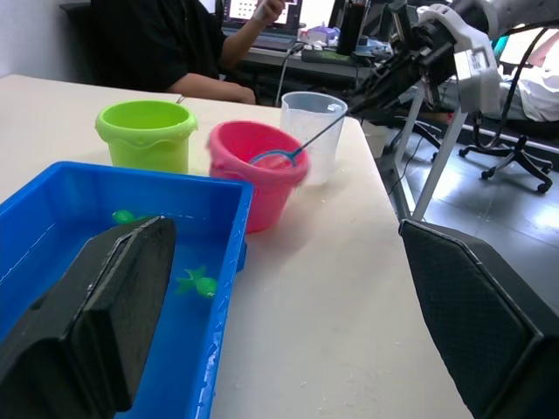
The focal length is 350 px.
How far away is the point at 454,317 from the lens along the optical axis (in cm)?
7.3

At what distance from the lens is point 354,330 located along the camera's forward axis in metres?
0.287

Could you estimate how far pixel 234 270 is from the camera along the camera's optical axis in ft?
0.766

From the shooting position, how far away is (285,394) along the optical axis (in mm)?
235

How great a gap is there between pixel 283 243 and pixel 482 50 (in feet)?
0.824

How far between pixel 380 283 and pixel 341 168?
0.248 metres

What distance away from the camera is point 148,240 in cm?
7.7

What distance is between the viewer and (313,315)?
0.296 m

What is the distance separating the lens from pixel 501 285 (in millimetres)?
63

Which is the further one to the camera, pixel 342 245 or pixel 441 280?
pixel 342 245

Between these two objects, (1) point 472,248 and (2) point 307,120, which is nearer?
(1) point 472,248

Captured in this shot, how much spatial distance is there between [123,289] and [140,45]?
3.282 ft

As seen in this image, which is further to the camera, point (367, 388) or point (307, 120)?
point (307, 120)

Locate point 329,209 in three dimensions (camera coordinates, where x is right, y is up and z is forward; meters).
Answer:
(0.067, 0.001, 0.441)

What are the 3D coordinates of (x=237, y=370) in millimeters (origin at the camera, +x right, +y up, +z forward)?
(-29, -114, 243)

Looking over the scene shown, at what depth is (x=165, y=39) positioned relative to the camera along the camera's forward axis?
0.933 m

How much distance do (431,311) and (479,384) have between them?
1.9cm

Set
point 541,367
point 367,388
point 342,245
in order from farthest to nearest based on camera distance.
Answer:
point 342,245 → point 367,388 → point 541,367

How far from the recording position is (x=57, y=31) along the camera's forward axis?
0.895 m

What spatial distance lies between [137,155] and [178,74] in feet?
2.230

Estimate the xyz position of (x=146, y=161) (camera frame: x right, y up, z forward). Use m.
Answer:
(-0.142, 0.052, 0.372)

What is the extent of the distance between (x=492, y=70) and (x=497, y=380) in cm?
28.3

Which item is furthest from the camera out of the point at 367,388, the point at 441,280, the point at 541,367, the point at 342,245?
the point at 342,245
